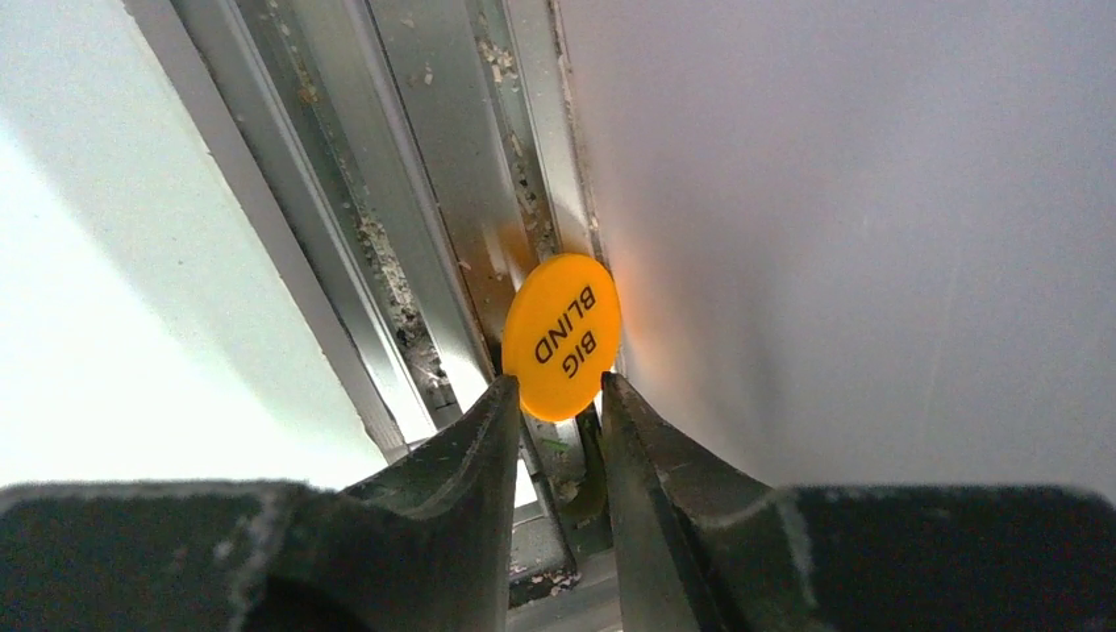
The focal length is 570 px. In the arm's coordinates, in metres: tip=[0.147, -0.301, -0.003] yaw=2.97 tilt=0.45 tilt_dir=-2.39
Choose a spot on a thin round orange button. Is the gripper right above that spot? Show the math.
Thin round orange button: pixel (563, 316)
Going straight down, the gripper lands at: (549, 358)
Offset right in the image ≈ 0.007 m
Offset up in the image ≈ 0.009 m
Image right, in the arm's axes = (cos(yaw), sin(yaw)) = (cos(2.97), sin(2.97)) = (-0.985, 0.171)
Image up, in the arm's axes = (-sin(yaw), cos(yaw)) = (-0.171, -0.985)
Move = offset right × image right + offset up × image up = 0.007 × (-0.985, 0.171) + 0.009 × (-0.171, -0.985) = (-0.008, -0.008) m
Target = tip + move = (0.147, -0.301) + (-0.008, -0.008) = (0.139, -0.309) m
Length of the move = √((-0.008)² + (-0.008)²) = 0.011 m
Lined up (within 0.02 m)? 0.011 < 0.02, so yes
